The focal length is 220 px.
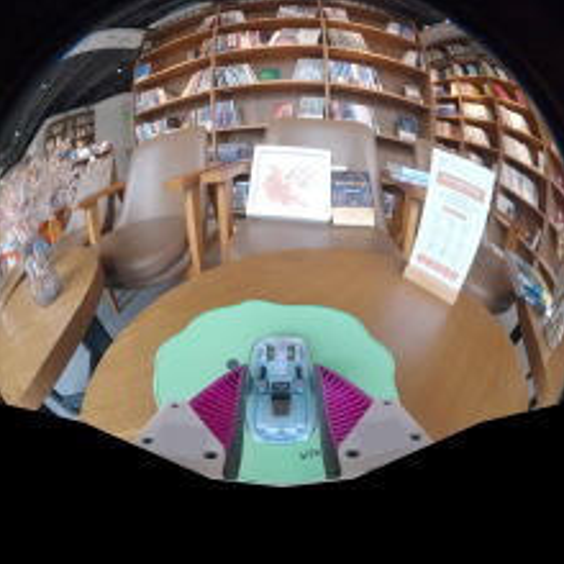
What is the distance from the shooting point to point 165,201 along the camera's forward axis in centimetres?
87.5

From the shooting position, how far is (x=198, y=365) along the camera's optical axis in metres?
0.212

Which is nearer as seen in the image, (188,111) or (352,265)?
(352,265)

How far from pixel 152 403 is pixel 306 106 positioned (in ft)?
6.011

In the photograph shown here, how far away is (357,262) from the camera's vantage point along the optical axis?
372 mm

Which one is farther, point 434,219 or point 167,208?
point 167,208

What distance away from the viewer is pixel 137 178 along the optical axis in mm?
832

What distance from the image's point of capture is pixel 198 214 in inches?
26.94

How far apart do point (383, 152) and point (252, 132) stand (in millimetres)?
1196

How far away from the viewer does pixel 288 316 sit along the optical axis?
0.272m

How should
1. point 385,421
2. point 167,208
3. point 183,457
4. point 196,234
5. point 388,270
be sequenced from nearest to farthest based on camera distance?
point 183,457 < point 385,421 < point 388,270 < point 196,234 < point 167,208

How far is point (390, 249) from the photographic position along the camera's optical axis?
2.007 ft

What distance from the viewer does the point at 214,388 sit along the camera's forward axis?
120 mm

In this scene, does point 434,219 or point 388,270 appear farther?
point 388,270

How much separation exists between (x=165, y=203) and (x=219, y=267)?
75.1 cm

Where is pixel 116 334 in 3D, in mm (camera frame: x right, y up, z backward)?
(-845, -266, -888)

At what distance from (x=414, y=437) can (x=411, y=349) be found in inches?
7.39

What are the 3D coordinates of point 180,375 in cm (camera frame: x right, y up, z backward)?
(-10.4, -9.6, -20.0)

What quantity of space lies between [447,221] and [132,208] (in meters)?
1.189

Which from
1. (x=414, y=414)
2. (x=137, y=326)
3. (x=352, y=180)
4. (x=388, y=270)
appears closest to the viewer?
(x=414, y=414)

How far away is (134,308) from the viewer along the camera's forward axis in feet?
3.416

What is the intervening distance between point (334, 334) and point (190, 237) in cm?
60.6

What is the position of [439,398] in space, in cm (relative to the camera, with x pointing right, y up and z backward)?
(16.9, -12.4, -16.8)
